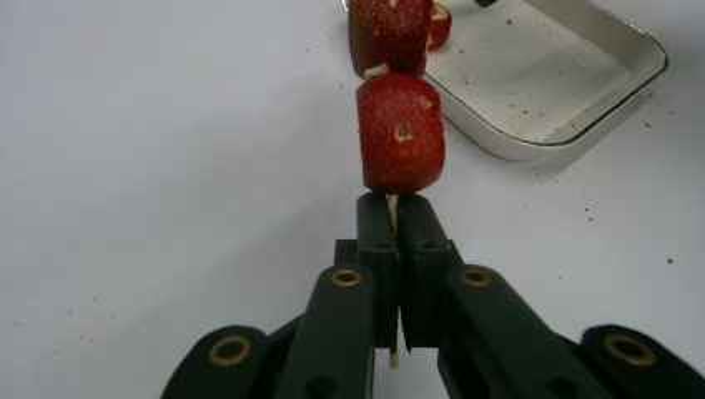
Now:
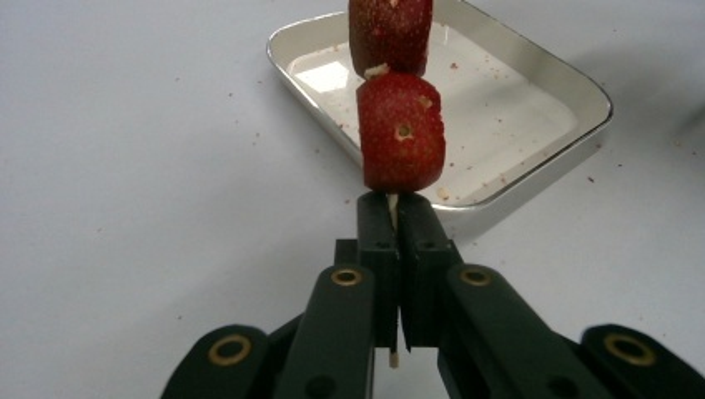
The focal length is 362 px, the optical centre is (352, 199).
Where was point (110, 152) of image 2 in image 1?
[208, 103]
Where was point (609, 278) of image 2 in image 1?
[677, 208]
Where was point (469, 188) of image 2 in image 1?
[545, 132]
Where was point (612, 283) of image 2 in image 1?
[680, 212]
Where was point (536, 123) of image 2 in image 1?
[592, 75]
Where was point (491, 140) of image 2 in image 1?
[555, 90]
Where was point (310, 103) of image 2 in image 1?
hidden
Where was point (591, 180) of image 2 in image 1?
[647, 125]
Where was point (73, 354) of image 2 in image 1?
[228, 278]
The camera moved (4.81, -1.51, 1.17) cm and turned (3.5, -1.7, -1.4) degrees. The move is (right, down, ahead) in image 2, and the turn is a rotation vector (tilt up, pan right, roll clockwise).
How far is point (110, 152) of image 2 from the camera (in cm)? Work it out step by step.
In image 1: (208, 103)
Lens distortion: small
With the camera's turn undone = (208, 103) rotated by (-3.5, 1.7, 1.4) degrees = (224, 124)
Parallax in x = 224 - 110 = 114 px
Pixels from centre = 224 - 352 = -128 px
Depth = (focal length × move right - pixels from centre × move ahead) / parallax = (362 × 4.81 - (-128) × 1.17) / 114 = (1741.22 - (-149.76)) / 114 = 1890.98 / 114 = 16.6 cm
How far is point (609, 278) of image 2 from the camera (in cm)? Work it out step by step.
In image 1: (677, 208)
Lens distortion: small
With the camera's turn undone = (677, 208) rotated by (-3.5, 1.7, 1.4) degrees = (698, 239)
Parallax in x = 698 - 609 = 89 px
Pixels from centre = 698 - 352 = 346 px
Depth = (focal length × move right - pixels from centre × move ahead) / parallax = (362 × 4.81 - 346 × 1.17) / 89 = (1741.22 - 404.82) / 89 = 1336.4 / 89 = 15.0 cm
